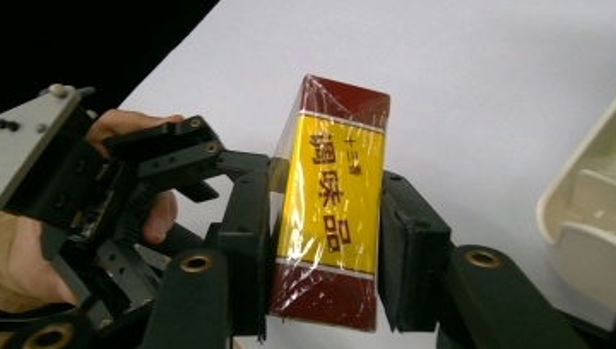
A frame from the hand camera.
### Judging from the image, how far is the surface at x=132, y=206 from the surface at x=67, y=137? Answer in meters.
It's about 0.048 m.

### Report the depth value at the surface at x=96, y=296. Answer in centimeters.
Roughly 16.5 cm from the viewpoint.

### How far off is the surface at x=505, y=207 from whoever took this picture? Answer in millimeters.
237 mm or so.

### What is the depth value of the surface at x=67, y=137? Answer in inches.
It's roughly 6.5 in from the lens.

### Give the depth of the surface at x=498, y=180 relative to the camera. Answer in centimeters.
Maybe 24.8 cm.

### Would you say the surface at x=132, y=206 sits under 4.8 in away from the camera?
No

